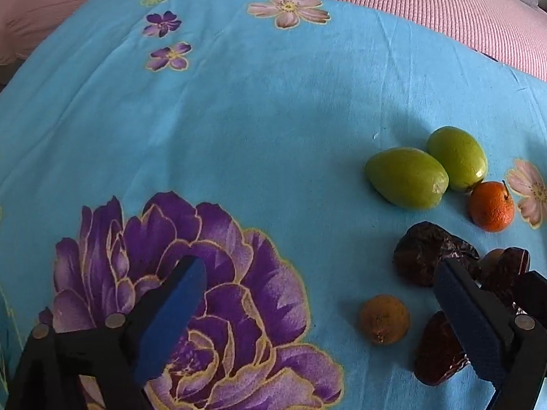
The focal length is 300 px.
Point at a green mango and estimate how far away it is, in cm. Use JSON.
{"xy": [405, 175], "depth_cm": 16.8}
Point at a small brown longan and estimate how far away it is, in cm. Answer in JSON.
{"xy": [384, 319], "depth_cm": 12.6}
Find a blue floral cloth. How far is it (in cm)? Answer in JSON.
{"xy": [213, 123], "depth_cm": 19.3}
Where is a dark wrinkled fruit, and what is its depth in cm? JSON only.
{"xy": [427, 244], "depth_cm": 14.5}
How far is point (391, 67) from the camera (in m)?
0.259
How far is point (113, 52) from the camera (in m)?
0.213
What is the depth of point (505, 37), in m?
0.378
